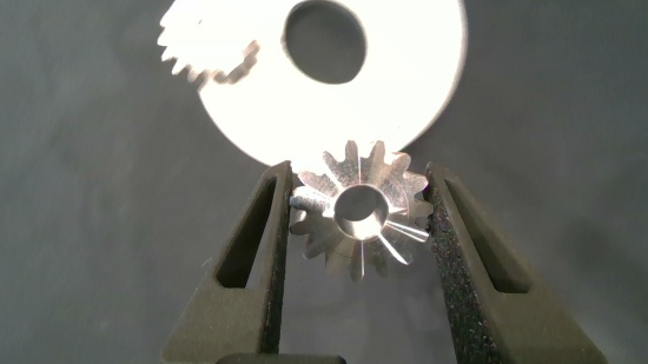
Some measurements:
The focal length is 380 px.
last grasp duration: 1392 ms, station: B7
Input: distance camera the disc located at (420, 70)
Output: ~20.9 cm
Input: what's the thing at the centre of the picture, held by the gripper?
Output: A small metal gear.
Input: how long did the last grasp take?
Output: The last grasp took 1392 ms.
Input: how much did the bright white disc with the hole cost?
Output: Can't tell from the photo.
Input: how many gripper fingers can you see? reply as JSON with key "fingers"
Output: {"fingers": 2}
